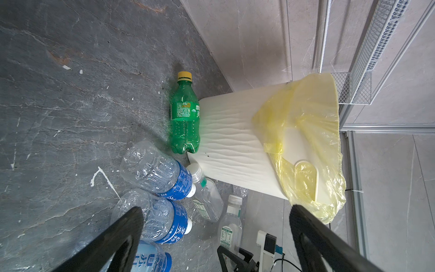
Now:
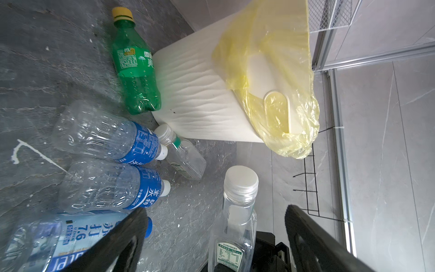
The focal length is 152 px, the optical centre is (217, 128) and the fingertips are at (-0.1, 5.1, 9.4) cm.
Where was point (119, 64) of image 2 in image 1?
[176, 113]
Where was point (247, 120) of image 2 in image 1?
[277, 179]
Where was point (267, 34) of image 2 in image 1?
[302, 115]
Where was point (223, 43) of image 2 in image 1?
[262, 112]
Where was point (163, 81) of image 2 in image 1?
[203, 128]
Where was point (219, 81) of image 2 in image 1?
[255, 141]
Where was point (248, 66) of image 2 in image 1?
[284, 136]
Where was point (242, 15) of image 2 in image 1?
[281, 93]
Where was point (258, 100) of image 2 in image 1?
[289, 165]
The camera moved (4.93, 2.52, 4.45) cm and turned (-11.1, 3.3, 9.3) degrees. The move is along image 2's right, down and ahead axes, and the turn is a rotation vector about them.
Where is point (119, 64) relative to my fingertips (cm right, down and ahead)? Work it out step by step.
Same point in image 1: (176, 113)
Lens distortion: small
Corrected for the turn = (176, 113) rotated by (11.1, -3.3, -9.3) degrees = (160, 90)
Shift in x = 160 - 119 = 41 px
Pixels from centre = 160 - 217 = -57 px
Depth = (focal length * move right - pixels from centre * move ahead) / shift = (152 * 4.93 - (-57) * 4.45) / 41 = (749.36 - (-253.65)) / 41 = 1003.01 / 41 = 24.5 cm
Right of the camera: about -15.7 cm
Down from the camera: about -9.6 cm
Offset = (right, down, depth) - fingertips = (-15.7, -9.6, 24.5) - (-0.1, 5.1, 9.4) = (-15.6, -14.7, 15.1) cm
Is that point where the fingertips would close? no
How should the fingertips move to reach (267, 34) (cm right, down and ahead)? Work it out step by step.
Same point in image 1: (302, 115)
Lens distortion: small, but non-square pixels can throw off triangulation
Depth: about 19.2 cm
Right of the camera: about 6.3 cm
Down from the camera: about -11.1 cm
Offset = (right, down, depth) - fingertips = (6.3, -11.1, 19.2) - (-0.1, 5.1, 9.4) = (6.4, -16.2, 9.8) cm
Is that point where the fingertips would close? no
